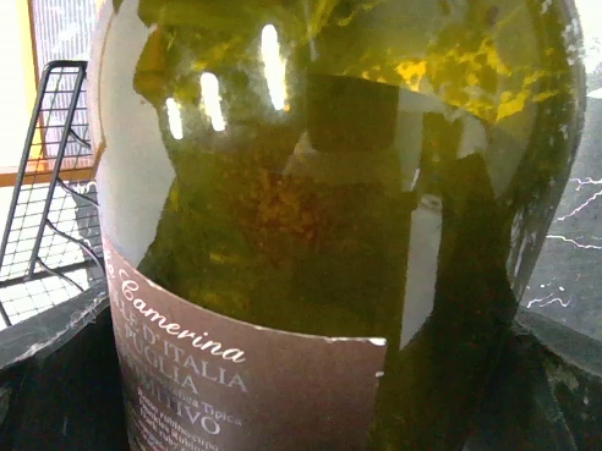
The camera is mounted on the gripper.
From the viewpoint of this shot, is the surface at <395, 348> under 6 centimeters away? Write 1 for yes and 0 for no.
0
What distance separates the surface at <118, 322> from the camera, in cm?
Around 8.8 centimeters.
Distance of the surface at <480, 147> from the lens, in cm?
Close to 6.5 centimeters.
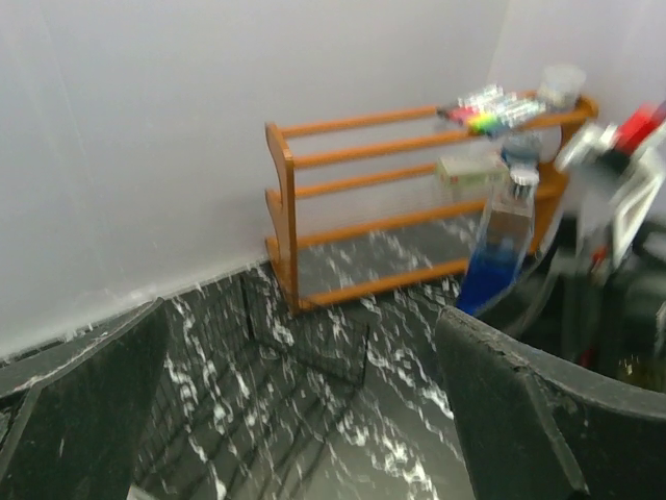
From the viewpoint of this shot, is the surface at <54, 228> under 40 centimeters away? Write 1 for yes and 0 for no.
0
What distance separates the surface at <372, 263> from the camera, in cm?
Around 86.7 centimeters.
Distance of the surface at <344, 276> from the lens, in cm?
Close to 83.8 centimeters.
